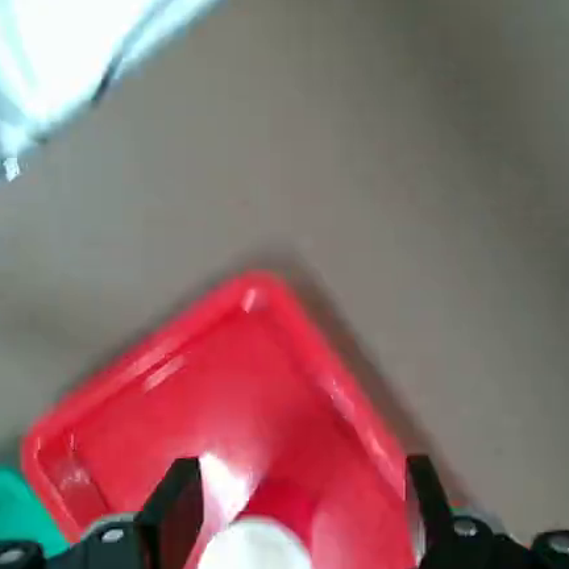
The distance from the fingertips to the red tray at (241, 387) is 0.269 metres.
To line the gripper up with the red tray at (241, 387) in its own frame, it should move 0.068 metres to the left and 0.053 metres down.
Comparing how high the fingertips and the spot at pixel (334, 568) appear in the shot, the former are higher.
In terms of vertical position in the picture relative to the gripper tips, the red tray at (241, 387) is further up.
